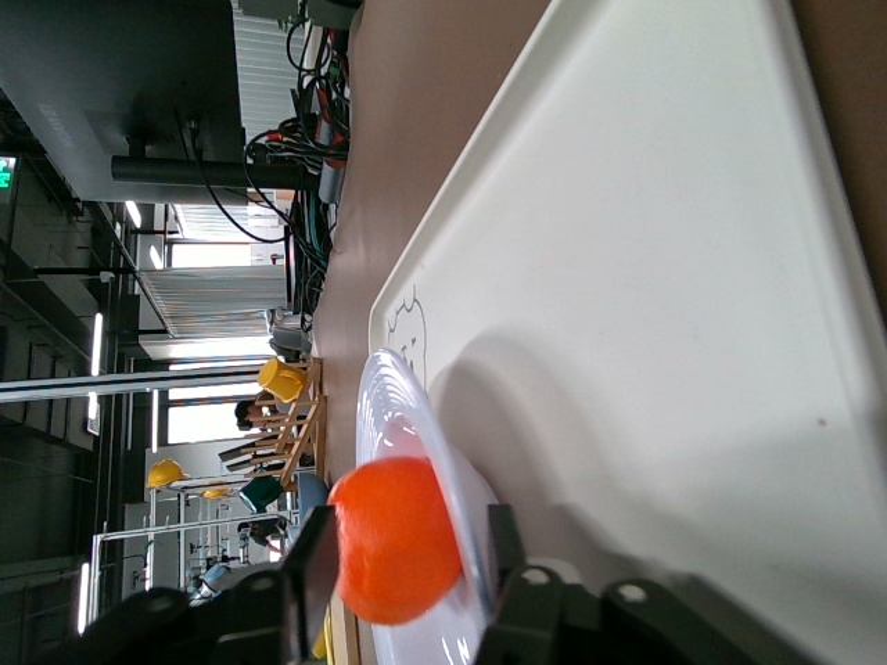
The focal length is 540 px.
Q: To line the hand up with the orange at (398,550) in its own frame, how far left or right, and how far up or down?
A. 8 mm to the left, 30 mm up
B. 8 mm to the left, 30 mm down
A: B
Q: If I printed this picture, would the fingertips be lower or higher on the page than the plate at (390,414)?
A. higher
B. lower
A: B
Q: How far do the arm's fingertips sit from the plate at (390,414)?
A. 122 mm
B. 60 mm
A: A
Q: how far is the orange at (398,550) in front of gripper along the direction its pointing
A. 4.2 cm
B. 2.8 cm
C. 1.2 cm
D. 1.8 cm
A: A
